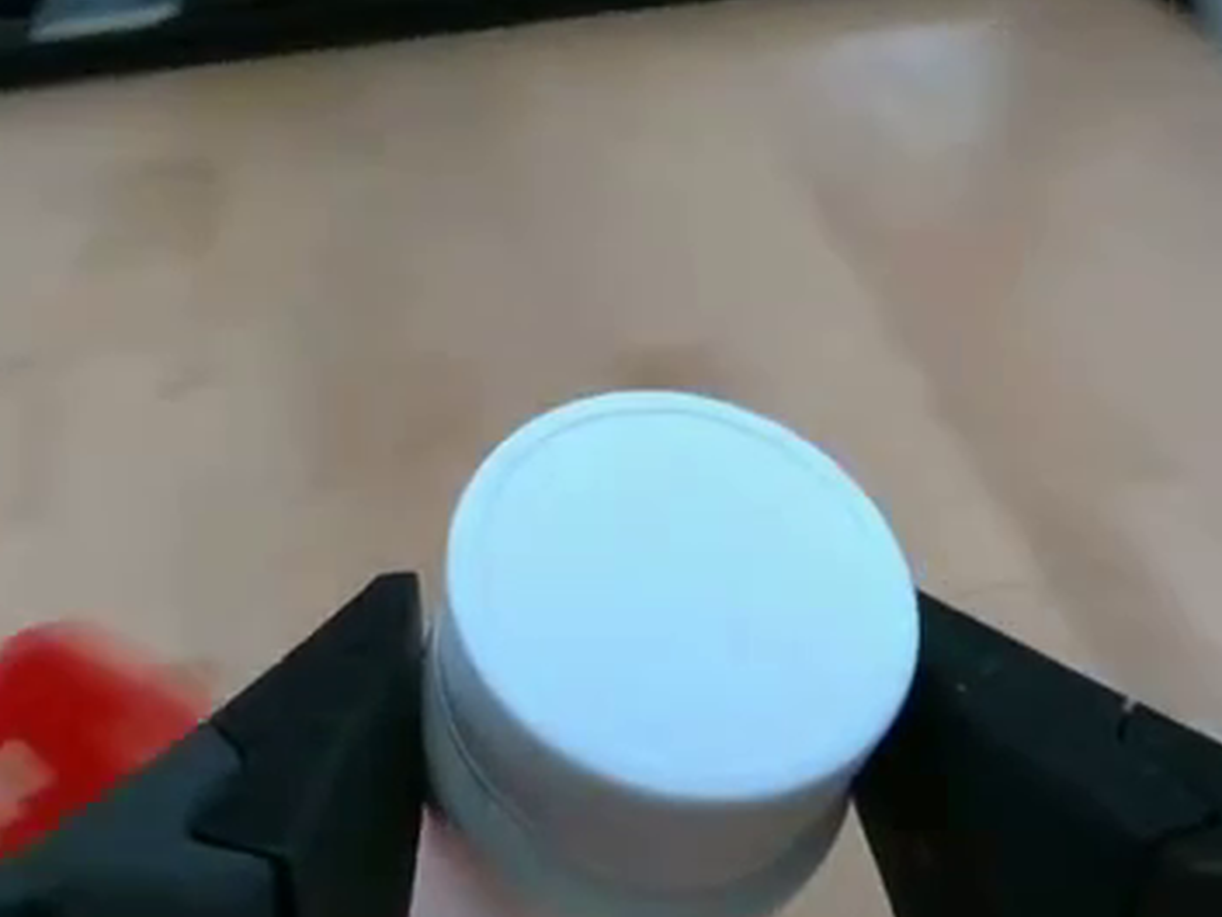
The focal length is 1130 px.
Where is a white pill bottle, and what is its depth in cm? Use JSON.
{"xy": [678, 630], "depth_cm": 8.4}
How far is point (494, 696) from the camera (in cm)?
8.0
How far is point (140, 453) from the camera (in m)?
0.30
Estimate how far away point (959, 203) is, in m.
0.36
